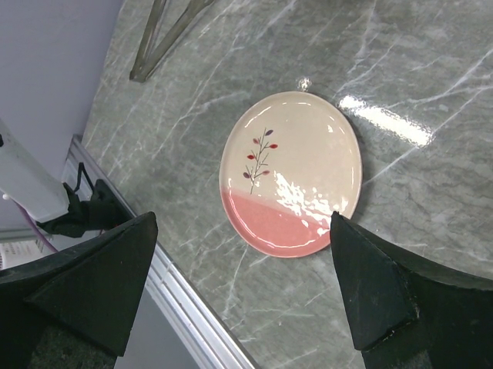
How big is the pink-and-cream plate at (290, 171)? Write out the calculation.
Actual size: about 20.7 cm
Edge pixels: (290, 91), (290, 257)
Size in the image = 257 - 91 = 166 px
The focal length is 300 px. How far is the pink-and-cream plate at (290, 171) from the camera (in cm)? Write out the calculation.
Distance from the camera = focal length * actual size / size in the image = 300 * 20.7 / 166 = 37.4 cm
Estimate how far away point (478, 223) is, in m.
0.270
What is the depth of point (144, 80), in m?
0.606
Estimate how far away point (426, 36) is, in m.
0.301
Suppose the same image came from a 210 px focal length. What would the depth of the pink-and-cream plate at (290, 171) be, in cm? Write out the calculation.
Distance from the camera = focal length * actual size / size in the image = 210 * 20.7 / 166 = 26.2 cm
